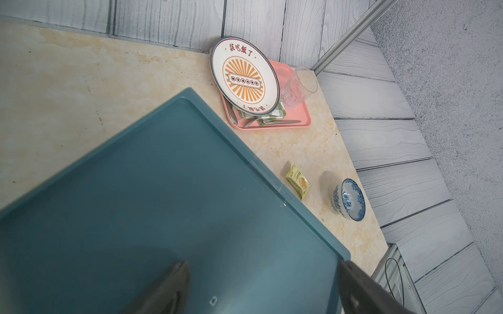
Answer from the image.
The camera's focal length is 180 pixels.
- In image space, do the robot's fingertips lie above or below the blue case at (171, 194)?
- Below.
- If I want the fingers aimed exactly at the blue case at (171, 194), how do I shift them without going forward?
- 5.5 cm left and 2.1 cm up.
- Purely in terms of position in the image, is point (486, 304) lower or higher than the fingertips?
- Lower.
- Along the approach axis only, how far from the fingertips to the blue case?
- Approximately 3.1 cm.
